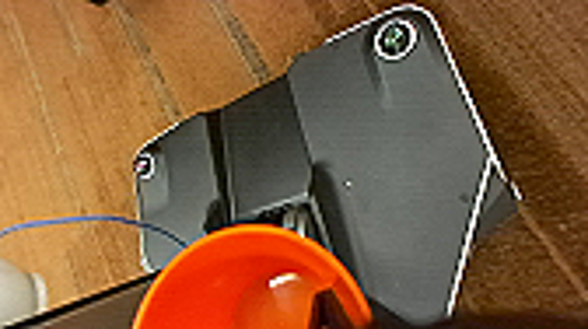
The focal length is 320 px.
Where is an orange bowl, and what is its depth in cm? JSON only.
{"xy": [243, 281], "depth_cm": 17.1}
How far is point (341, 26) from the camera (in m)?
0.758
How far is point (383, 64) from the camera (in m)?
0.459
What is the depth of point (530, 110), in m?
0.602
